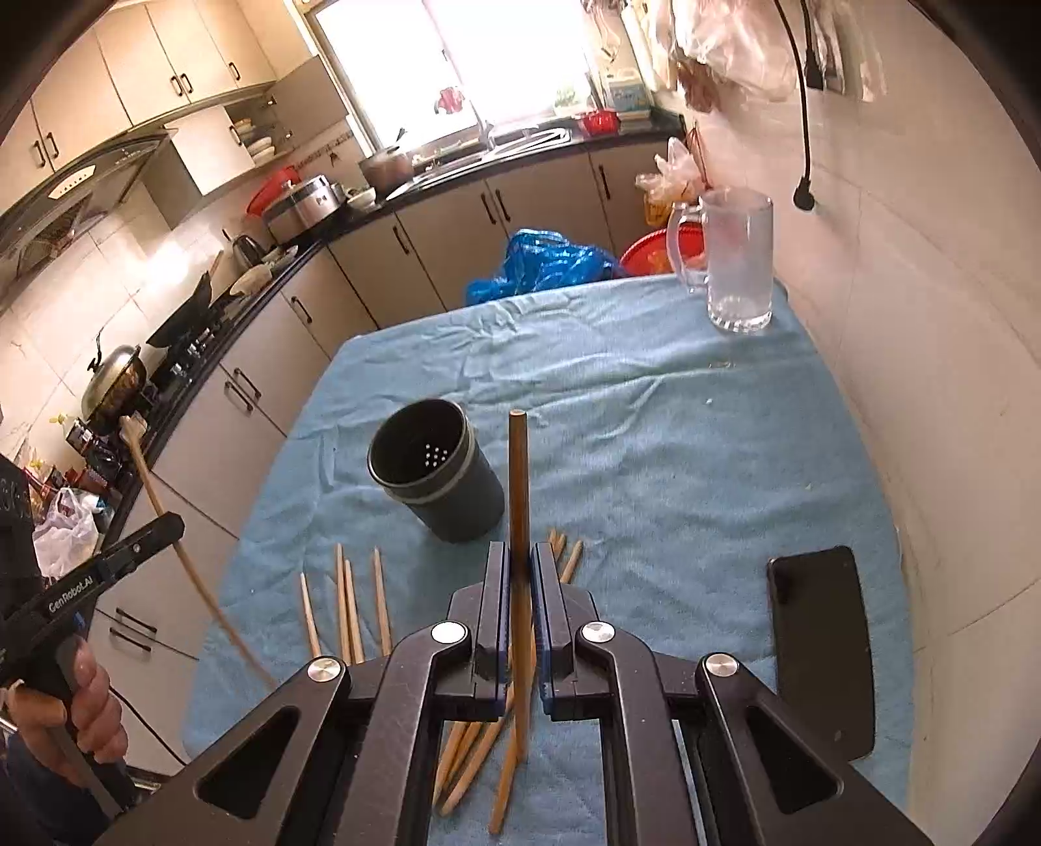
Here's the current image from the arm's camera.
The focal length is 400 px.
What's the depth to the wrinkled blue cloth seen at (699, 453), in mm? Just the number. 316
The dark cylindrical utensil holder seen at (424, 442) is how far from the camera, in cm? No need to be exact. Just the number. 32
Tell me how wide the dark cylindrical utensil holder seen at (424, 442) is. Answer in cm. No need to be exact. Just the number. 7
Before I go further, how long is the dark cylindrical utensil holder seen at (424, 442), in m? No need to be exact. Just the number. 0.12
